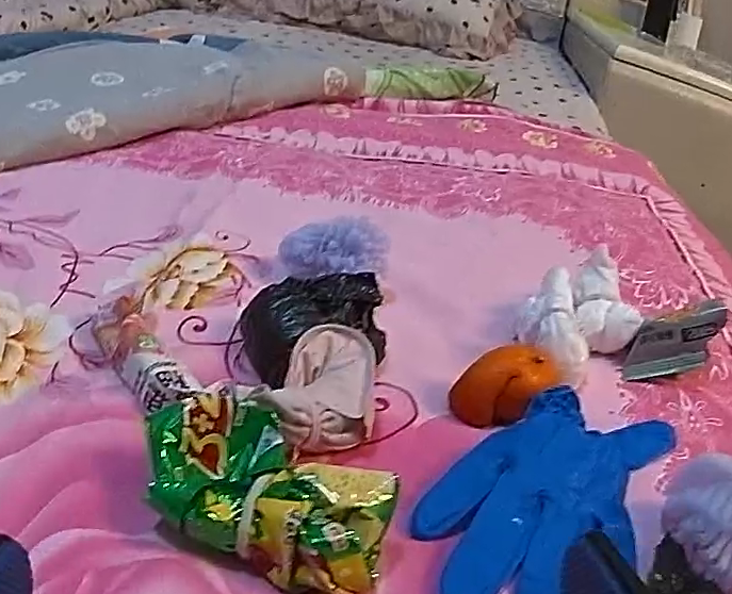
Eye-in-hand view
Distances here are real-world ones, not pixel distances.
Going straight from the spot at x=503, y=327 to the spot at x=314, y=23 covers 1401 mm.
The picture puts the spot at x=503, y=327 at a depth of 438 mm.
The z-distance from the camera to the spot at x=265, y=320 is 355 mm.
Between the spot at x=325, y=136 and the spot at x=314, y=23, the one that comes first in depth is the spot at x=325, y=136.
The spot at x=42, y=310 and the spot at x=67, y=6 sit about 1236 mm from each other.
Between the spot at x=598, y=20 and the spot at x=42, y=310, the one that comes first in depth is the spot at x=42, y=310.
